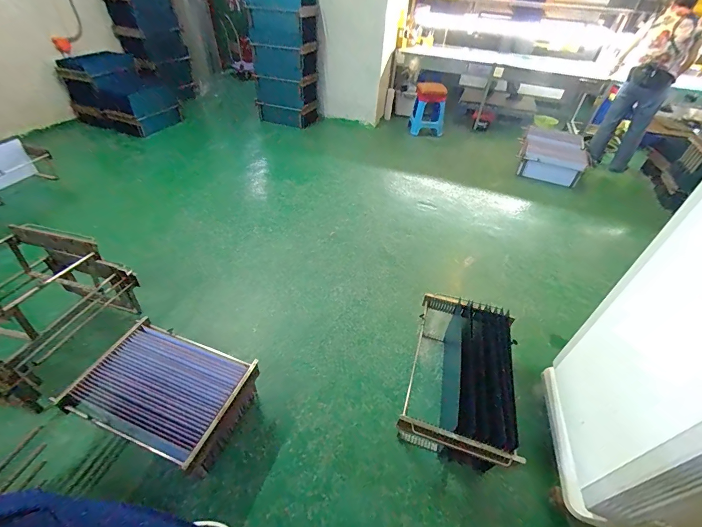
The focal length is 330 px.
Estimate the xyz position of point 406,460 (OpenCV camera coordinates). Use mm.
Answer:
(225, 803, 1336)

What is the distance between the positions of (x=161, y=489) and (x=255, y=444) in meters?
0.339

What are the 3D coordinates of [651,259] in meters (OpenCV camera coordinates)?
(0.956, -0.011, 1.040)

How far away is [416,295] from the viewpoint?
6.849 ft

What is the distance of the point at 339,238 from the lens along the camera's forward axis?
242.3cm

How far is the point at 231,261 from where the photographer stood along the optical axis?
218.1cm

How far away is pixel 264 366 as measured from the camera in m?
1.631

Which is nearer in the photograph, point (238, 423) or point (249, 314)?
point (238, 423)

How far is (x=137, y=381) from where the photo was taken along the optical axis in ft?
4.187

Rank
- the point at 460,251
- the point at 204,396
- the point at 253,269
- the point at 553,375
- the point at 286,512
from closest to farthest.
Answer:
the point at 286,512
the point at 204,396
the point at 553,375
the point at 253,269
the point at 460,251

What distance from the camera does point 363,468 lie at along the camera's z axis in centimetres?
129.2

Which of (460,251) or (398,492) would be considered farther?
(460,251)

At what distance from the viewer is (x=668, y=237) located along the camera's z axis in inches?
38.89

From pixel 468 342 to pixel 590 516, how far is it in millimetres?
696

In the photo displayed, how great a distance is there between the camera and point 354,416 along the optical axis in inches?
56.29

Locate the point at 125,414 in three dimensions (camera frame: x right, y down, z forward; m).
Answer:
(-0.855, 0.569, 1.237)

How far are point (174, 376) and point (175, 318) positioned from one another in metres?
0.514

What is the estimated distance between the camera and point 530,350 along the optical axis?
1.846 m

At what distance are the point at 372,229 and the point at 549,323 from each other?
1.318 meters

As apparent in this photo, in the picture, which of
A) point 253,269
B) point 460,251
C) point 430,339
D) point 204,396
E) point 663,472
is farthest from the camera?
point 460,251

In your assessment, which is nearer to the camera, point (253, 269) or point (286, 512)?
point (286, 512)

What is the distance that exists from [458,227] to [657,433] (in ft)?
6.323

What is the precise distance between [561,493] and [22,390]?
84.27 inches
